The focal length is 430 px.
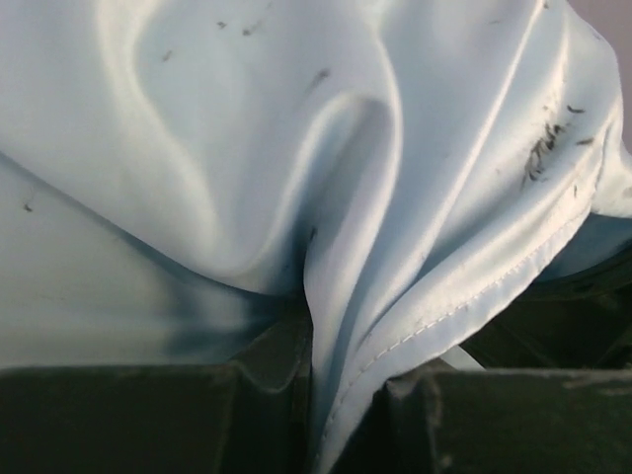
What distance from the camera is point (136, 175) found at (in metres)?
0.114

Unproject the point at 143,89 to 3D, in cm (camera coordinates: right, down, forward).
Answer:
(-4.4, -3.8, 11.3)

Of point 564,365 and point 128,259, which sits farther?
point 564,365

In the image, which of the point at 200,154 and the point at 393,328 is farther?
the point at 200,154

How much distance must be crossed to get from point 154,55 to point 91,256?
0.060 m

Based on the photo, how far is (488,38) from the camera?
10.3cm

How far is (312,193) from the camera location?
103 mm

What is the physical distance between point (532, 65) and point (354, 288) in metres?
0.074

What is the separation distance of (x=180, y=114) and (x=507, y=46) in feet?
0.276

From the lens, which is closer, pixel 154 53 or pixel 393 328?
pixel 393 328

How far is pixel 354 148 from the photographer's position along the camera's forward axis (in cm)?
9.8

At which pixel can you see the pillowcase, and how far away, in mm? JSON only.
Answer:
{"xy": [225, 148], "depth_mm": 110}

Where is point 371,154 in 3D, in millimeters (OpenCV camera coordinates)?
(13, -18, 94)

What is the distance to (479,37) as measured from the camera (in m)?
0.103

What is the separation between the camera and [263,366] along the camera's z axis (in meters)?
0.076

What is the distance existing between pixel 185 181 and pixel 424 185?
0.061 metres

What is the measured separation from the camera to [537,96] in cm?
10.2

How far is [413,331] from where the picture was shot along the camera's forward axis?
0.077 meters
